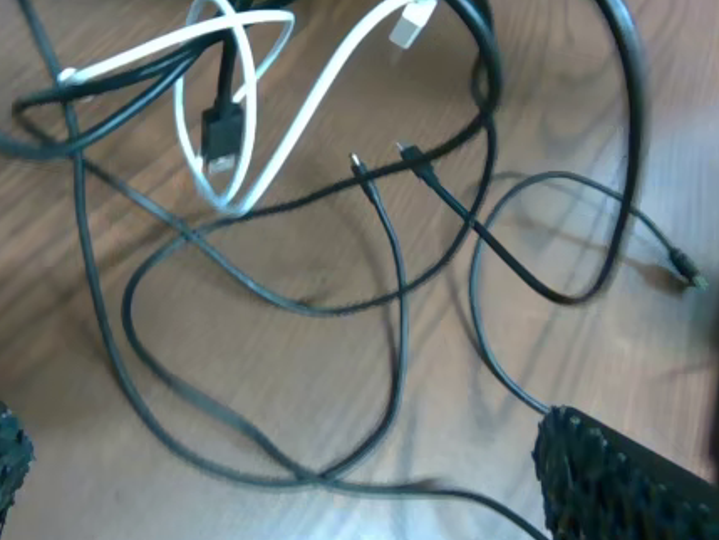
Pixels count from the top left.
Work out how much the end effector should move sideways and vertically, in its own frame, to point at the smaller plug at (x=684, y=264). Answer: right by 299 millimeters and down by 116 millimeters
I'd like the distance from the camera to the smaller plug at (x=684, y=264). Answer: 403 millimeters
